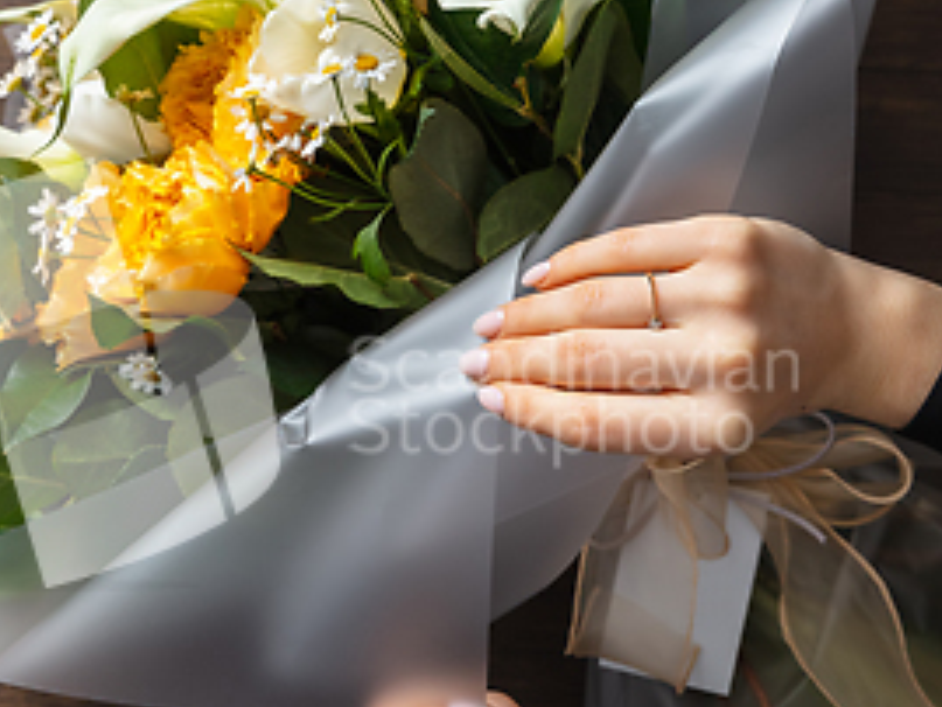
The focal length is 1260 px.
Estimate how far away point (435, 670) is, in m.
0.404
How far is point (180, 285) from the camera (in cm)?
34.5
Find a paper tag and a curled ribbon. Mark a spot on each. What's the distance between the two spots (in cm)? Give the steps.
Paper tag: at (709, 593), depth ≈ 46.8 cm
Curled ribbon: at (814, 614), depth ≈ 47.2 cm
Offset in the image plane ≈ 4.2 cm
Depth offset = 47.2 - 46.8 = 0.4 cm
Straight-line distance = √(offset in the image plane² + depth offset²) = √(4.2² + 0.4²) = 4.2 cm
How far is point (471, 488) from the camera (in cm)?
37.1
